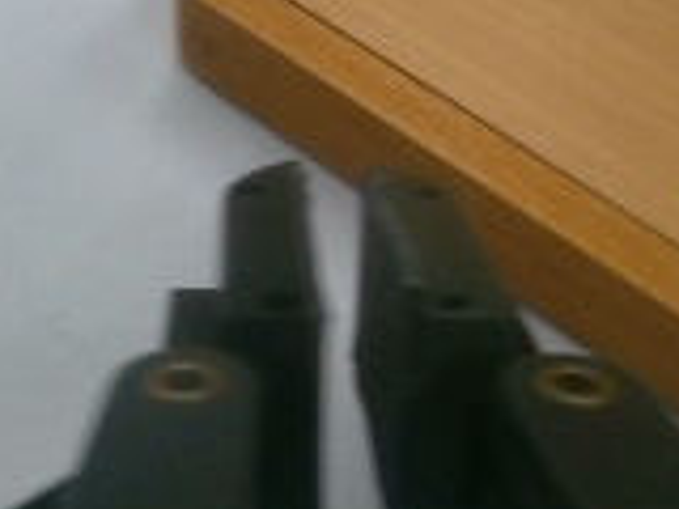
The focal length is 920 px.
camera-nearest of the spot at pixel <10, 2> and the spot at pixel <608, 243>:
The spot at pixel <608, 243>
the spot at pixel <91, 494> to the spot at pixel <608, 243> straight line:
8.6 centimeters
nearest to cam (the spot at pixel <494, 345>|the spot at pixel <65, 44>):
The spot at pixel <494, 345>
the spot at pixel <91, 494> distance from viewpoint:
6.2 centimeters
